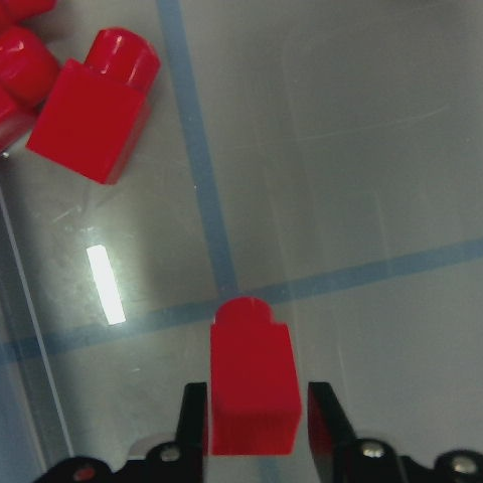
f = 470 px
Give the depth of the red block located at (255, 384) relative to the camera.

162 mm.

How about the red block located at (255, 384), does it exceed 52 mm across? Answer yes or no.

No.

